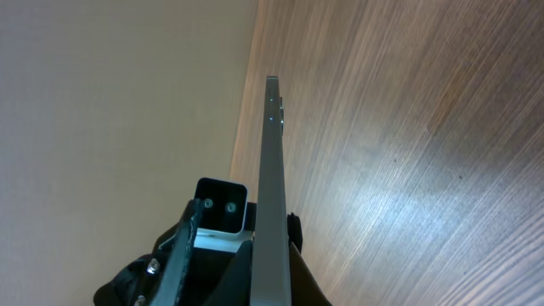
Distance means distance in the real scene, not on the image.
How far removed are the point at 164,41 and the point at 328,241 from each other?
0.46 metres

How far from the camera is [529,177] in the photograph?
0.28m

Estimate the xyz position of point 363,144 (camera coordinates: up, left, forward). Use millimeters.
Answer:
(13, -145, 423)

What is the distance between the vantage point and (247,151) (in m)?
0.67

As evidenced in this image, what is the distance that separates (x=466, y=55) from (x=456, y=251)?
24.0 centimetres

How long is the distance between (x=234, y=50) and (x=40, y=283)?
2.028 ft

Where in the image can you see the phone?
(270, 171)

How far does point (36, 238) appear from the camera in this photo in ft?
1.65

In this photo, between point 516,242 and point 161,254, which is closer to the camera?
point 161,254

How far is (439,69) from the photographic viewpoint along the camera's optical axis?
324 mm

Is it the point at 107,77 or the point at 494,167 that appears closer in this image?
the point at 494,167

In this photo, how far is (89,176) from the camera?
50.2 cm

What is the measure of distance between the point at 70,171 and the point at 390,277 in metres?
0.56

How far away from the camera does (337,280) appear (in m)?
0.53

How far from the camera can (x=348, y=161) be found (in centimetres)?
45.2

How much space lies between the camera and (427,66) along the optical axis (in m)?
0.33

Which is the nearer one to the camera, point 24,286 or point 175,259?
point 175,259

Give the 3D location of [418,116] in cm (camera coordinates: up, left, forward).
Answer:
(4.6, -19.2, 35.3)
